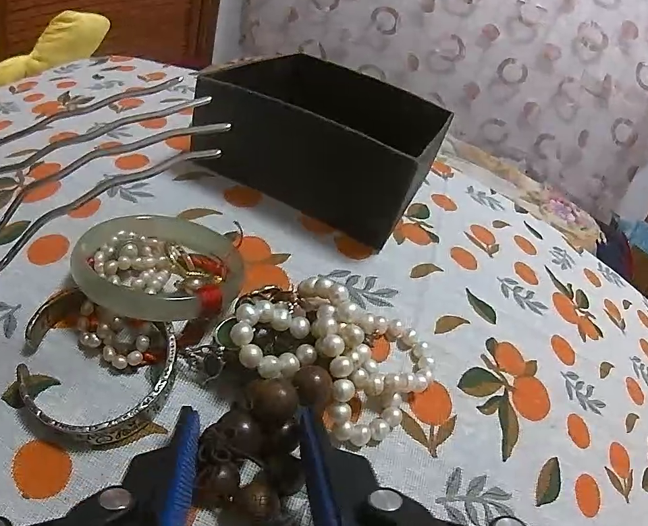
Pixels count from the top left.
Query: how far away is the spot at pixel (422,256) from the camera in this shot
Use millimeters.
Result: The camera is 231 mm from the spot at pixel (422,256).
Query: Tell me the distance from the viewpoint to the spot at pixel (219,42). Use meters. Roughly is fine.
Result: Looks like 2.04 m.
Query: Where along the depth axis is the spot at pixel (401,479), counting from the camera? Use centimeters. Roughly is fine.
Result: Looks like 13 cm.
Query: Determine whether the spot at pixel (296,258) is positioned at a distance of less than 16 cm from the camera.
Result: Nope
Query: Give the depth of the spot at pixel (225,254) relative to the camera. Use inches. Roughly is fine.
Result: Its depth is about 7 in.
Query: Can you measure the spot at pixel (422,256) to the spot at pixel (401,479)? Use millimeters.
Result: Straight line: 131 mm.
